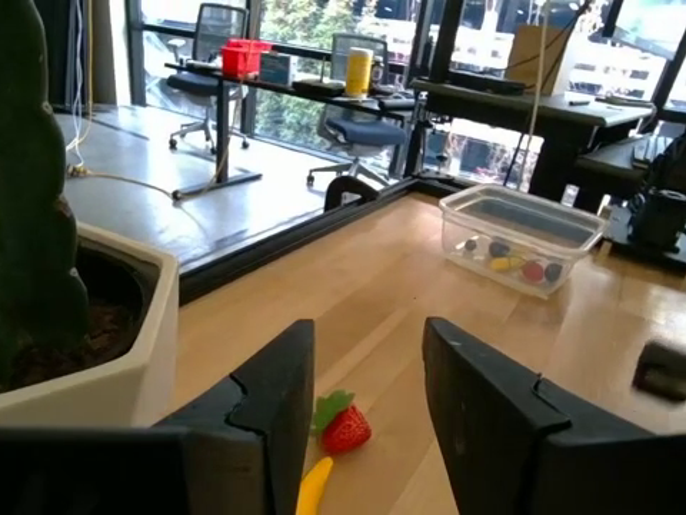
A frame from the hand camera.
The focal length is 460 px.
<question>The point at (642, 401) is it farther from camera than the point at (249, 53)?</question>
<answer>No</answer>
<question>How far away does the point at (522, 139) sit from the point where this was shot? I need it in meters. Tell me briefly.</question>
<answer>Maybe 1.039 metres.</answer>
<question>nearer the camera? the point at (475, 445) or the point at (342, 82)
Answer in a sentence.</question>
<answer>The closer one is the point at (475, 445).</answer>
<question>I'd like to know the distance between the point at (119, 245) and the point at (522, 139). I need it in meters. Tell me briefly.</question>
<answer>About 1.020 metres.</answer>
<question>Of the point at (639, 265) and the point at (119, 245), which has the smaller depth? Answer in a sentence.</question>
<answer>The point at (119, 245) is nearer.</answer>
<question>distance the point at (642, 401) and the point at (639, 265)
I need it in meters. Answer in a sentence.</question>
<answer>That's roughly 0.332 metres.</answer>
